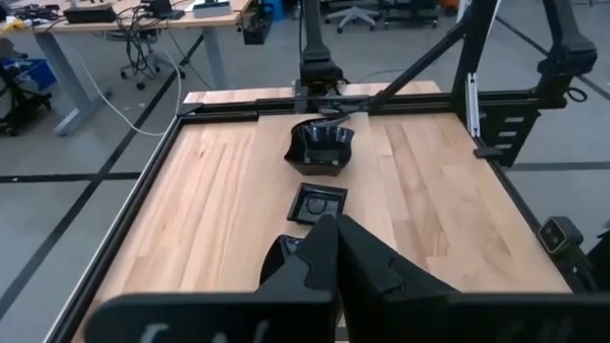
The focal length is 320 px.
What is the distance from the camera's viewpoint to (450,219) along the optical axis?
0.57 metres

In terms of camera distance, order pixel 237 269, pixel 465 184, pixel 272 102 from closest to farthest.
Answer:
pixel 237 269, pixel 465 184, pixel 272 102

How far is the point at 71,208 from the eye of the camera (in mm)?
1854

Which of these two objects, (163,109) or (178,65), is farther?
(178,65)

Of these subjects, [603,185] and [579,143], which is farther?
[579,143]

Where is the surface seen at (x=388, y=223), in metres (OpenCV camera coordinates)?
(0.101, 0.062, 0.382)

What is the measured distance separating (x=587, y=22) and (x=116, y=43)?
5.39 meters

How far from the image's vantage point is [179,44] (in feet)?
11.48

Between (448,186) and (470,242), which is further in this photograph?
(448,186)

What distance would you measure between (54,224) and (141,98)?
55.18 inches

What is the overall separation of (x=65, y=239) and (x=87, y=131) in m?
1.10

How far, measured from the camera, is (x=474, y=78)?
75.9 cm

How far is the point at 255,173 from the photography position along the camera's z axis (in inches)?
18.34

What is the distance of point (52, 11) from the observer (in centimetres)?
202.7

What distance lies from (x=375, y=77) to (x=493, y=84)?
0.94 m

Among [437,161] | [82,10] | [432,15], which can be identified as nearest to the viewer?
[437,161]

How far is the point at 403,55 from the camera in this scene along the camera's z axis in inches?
122.77

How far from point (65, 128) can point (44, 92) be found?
2.603 feet

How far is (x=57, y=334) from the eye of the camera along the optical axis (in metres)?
0.44

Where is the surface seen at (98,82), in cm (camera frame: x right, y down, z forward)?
(-200.1, -86.3, 309.4)

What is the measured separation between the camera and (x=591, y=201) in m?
1.63

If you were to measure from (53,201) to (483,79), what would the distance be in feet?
10.55

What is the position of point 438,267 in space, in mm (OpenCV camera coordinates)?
(210, 151, 496)
